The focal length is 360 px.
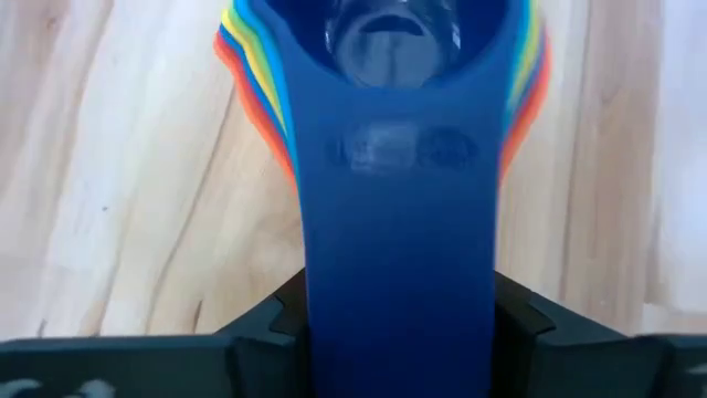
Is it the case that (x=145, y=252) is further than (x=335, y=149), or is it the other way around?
(x=145, y=252)

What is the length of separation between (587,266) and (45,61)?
244 millimetres

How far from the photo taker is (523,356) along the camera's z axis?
0.061 m

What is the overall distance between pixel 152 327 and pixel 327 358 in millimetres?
100

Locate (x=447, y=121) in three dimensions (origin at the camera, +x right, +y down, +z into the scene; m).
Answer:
(0.015, -0.014, 0.060)

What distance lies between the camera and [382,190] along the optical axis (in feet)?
0.208

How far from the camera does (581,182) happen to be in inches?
5.92

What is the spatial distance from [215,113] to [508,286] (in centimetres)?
13.1

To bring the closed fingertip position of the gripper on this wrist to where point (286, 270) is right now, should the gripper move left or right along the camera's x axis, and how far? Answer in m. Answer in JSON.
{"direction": "left", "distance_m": 0.038}

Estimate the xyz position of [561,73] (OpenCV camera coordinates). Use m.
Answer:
(0.091, -0.058, 0.158)

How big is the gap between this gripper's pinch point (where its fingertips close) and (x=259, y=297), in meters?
0.059

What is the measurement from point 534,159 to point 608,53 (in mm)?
63

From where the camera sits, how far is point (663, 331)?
5.56 inches

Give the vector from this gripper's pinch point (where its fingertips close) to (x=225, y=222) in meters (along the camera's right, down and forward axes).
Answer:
(-0.063, -0.011, 0.034)

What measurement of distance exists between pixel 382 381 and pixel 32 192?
6.25 inches

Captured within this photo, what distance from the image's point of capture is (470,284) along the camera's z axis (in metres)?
0.066

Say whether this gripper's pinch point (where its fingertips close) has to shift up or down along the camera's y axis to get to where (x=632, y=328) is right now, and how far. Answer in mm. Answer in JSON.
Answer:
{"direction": "down", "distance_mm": 31}

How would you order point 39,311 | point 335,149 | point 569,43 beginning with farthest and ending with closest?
point 569,43, point 39,311, point 335,149

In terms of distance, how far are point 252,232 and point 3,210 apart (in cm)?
10.0

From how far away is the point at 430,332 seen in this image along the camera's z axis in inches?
2.71

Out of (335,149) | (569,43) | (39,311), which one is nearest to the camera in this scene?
(335,149)

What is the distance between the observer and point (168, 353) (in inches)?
1.39

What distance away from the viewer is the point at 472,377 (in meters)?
0.070

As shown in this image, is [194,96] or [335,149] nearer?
[335,149]

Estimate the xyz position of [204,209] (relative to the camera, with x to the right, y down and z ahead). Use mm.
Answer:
(-61, 2, 144)

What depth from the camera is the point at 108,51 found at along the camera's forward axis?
154mm
